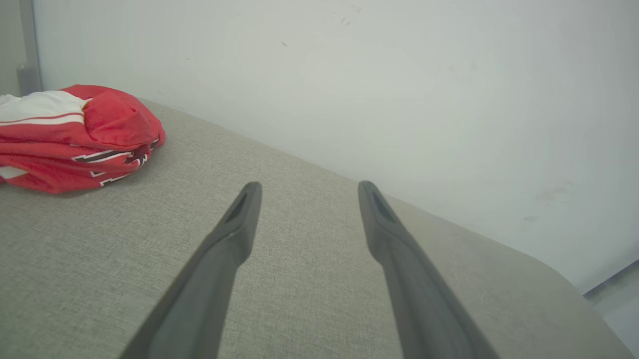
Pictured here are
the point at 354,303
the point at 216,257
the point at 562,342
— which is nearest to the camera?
the point at 216,257

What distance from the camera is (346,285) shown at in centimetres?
26.5

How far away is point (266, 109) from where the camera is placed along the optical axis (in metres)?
0.62

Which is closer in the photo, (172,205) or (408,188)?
(172,205)

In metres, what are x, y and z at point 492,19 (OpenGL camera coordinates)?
(0.369, 0.321, -0.490)

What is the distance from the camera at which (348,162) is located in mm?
678

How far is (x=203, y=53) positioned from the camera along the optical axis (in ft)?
1.86

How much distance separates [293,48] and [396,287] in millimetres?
578

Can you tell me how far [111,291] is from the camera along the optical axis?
18.1 cm

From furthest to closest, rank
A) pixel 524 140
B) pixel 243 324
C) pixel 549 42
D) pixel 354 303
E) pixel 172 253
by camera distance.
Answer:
pixel 524 140 → pixel 549 42 → pixel 354 303 → pixel 172 253 → pixel 243 324

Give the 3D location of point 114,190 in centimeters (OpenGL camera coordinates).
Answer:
(-21.1, -1.9, -25.0)

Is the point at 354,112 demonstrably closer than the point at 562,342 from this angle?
No

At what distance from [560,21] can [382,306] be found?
0.68 metres

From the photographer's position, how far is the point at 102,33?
562 millimetres

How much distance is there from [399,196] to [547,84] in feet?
1.44

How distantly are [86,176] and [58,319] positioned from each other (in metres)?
0.13

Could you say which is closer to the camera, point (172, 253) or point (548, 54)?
point (172, 253)

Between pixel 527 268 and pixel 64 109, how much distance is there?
0.77m

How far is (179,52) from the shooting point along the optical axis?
0.57m

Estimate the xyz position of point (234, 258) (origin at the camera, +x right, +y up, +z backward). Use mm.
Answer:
(-27, -28, -79)

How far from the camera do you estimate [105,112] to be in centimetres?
23.5

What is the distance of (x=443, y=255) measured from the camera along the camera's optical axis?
385 mm

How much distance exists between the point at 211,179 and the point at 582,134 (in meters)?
0.87
